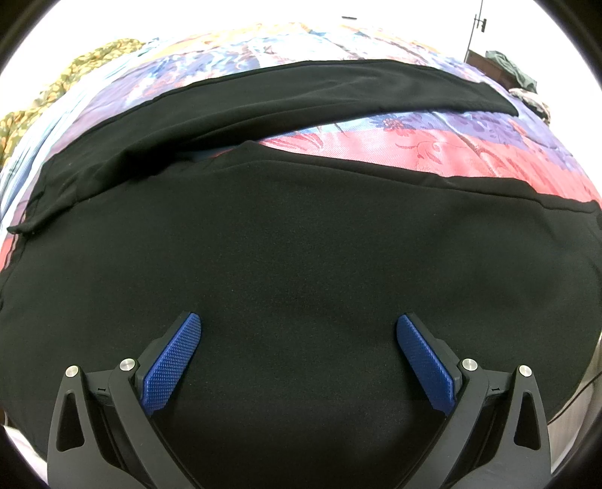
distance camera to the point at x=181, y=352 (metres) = 0.08
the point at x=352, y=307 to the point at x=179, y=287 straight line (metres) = 0.09
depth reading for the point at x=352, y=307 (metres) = 0.10
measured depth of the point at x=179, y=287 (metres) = 0.11
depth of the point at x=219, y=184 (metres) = 0.14
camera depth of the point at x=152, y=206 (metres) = 0.13
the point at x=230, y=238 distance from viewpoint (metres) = 0.12
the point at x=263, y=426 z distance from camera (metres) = 0.08
